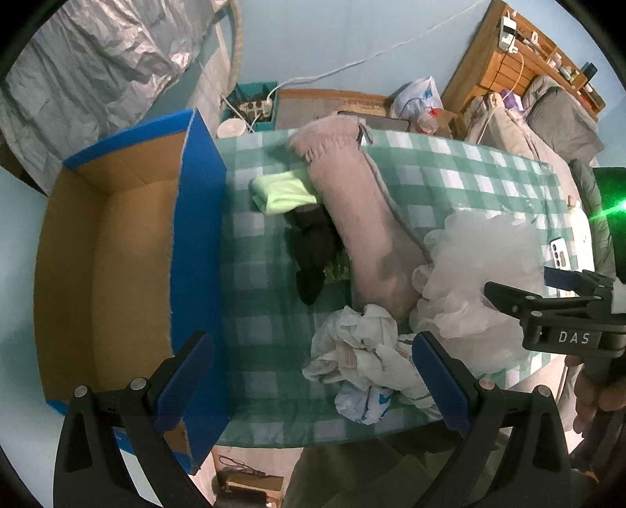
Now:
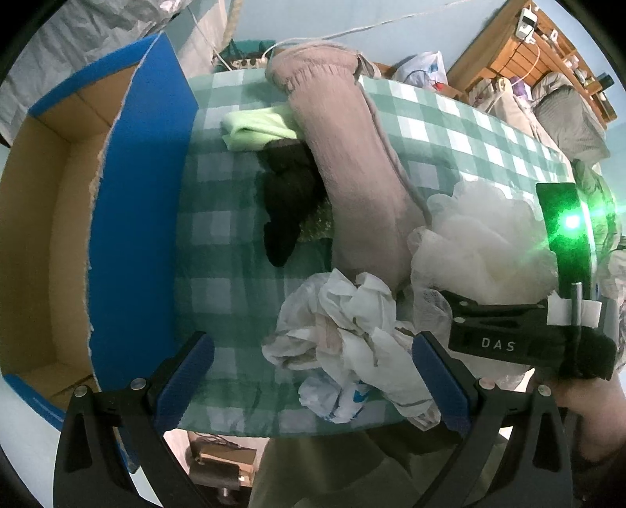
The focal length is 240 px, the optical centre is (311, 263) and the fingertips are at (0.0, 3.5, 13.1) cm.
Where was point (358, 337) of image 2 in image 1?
[369, 352]
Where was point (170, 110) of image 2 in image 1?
[208, 175]
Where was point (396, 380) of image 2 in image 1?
[400, 379]
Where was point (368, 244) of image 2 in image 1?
[379, 282]
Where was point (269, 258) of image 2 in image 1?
[301, 298]
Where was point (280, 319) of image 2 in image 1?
[313, 347]
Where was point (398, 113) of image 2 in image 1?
[396, 163]
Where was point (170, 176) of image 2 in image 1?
[213, 233]
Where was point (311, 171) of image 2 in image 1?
[330, 228]
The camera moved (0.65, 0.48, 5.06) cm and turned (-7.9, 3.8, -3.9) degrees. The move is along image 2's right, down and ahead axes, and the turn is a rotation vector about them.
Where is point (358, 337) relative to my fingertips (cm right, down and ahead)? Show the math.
Same point in image 1: (369, 352)
Lens distortion: too large to triangulate
Estimated depth ≈ 12.7 cm
Right of the camera ≈ 2.6 cm
Down from the camera ≈ 4.1 cm
Offset = (right, down, depth) − fingertips = (2.6, 4.1, 12.7) − (0.0, 3.5, 13.1) = (2.6, 0.6, -0.4) cm
Between the fingers? maybe
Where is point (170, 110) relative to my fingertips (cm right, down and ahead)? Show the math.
Same point in image 1: (208, 175)
Lens distortion: too large to triangulate
Estimated depth ≈ 13.9 cm
Right of the camera ≈ -11.3 cm
Down from the camera ≈ -12.3 cm
Offset = (right, down, depth) − fingertips = (-11.3, -12.3, 13.9) − (0.0, 3.5, 13.1) = (-11.3, -15.8, 0.8) cm
Between the fingers? no
